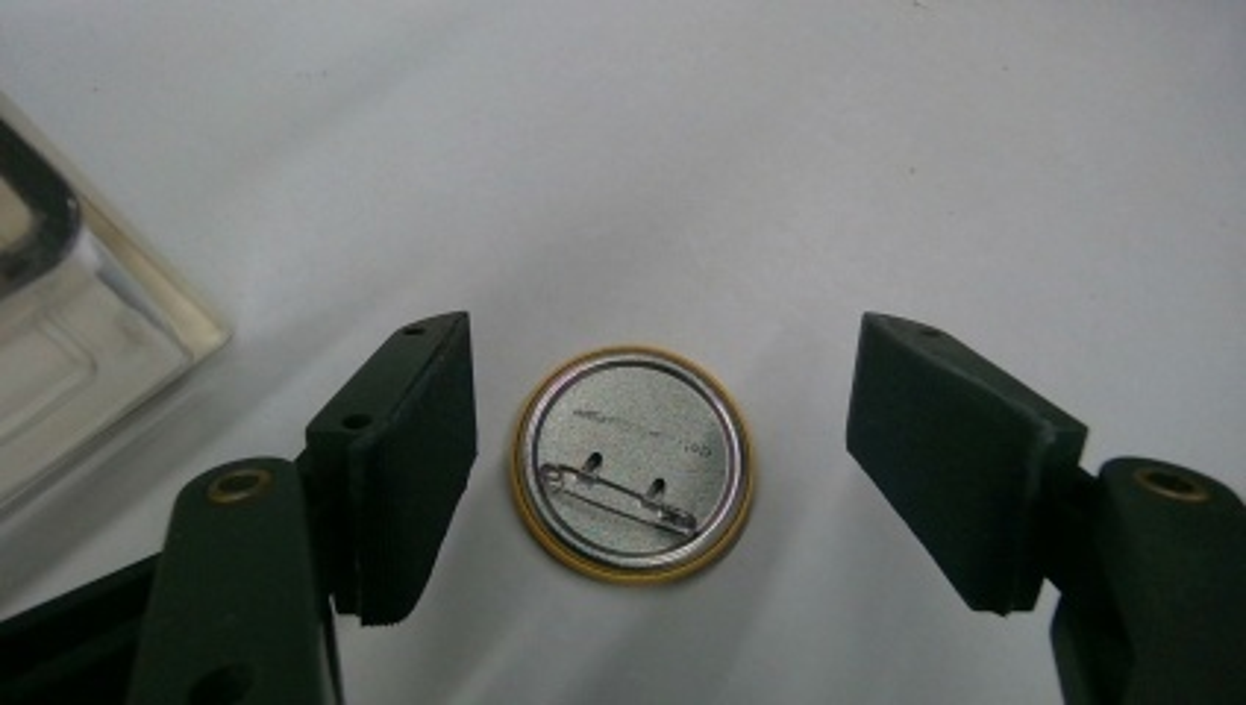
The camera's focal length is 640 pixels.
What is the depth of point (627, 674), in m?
0.10
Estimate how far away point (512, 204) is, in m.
0.14
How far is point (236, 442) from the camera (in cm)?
11.3
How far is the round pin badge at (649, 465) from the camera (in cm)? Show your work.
Physical size ≈ 4.4 cm
Opposite edges: (512, 465), (750, 465)
Apparent size = 750 − 512 = 238 px
Depth = focal length × physical size / apparent size = 640 × 4.4 / 238 = 11.8 cm
